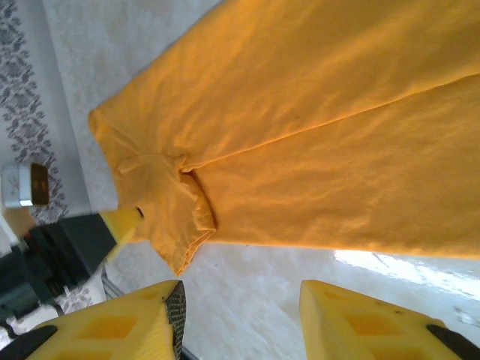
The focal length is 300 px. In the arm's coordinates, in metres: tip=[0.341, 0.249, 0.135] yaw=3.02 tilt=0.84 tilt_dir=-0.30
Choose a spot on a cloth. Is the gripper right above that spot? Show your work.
Cloth: at (312, 124)
Going straight down, the gripper lands at: (393, 199)
Offset right in the image ≈ -0.058 m
Offset up in the image ≈ 0.038 m
Image right, in the arm's axes = (cos(yaw), sin(yaw)) = (cos(3.02), sin(3.02)) = (-0.993, 0.121)
Image up, in the arm's axes = (-sin(yaw), cos(yaw)) = (-0.121, -0.993)
Move = offset right * image right + offset up * image up = -0.058 * (-0.993, 0.121) + 0.038 * (-0.121, -0.993) = (0.053, -0.045) m
Goal = tip + move = (0.341, 0.249) + (0.053, -0.045) = (0.394, 0.204) m
Length of the move = sqrt(0.053^2 + (-0.045)^2) = 0.070 m
Lined up (within 0.02 m)? 0.070 >= 0.02, so no
